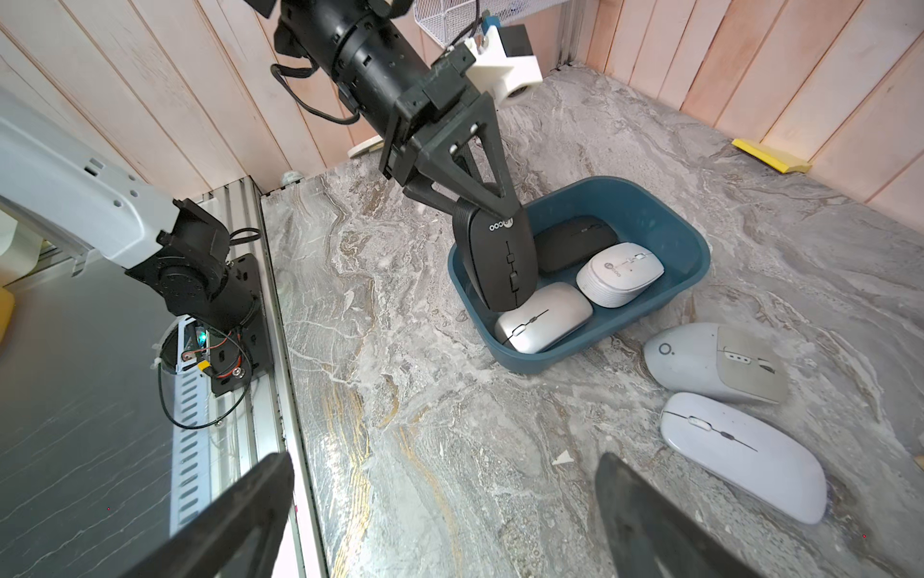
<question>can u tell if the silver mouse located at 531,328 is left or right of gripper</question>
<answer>right</answer>
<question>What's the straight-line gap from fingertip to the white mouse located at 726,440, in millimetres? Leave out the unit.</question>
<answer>295</answer>
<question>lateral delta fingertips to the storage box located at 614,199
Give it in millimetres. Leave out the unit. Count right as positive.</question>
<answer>+204</answer>
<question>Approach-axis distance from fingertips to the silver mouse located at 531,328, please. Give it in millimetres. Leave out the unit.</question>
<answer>223</answer>
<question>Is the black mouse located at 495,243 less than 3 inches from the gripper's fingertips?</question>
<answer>No.</answer>
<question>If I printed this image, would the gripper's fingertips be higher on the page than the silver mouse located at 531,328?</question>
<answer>No.</answer>
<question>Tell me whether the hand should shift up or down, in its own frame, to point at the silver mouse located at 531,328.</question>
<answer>down</answer>
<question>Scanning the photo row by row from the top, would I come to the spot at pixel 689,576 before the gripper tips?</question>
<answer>No.</answer>
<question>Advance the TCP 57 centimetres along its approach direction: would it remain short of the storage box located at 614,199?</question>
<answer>No.</answer>
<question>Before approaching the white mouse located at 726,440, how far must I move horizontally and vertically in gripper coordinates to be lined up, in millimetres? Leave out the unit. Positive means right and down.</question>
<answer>+231, +137</answer>
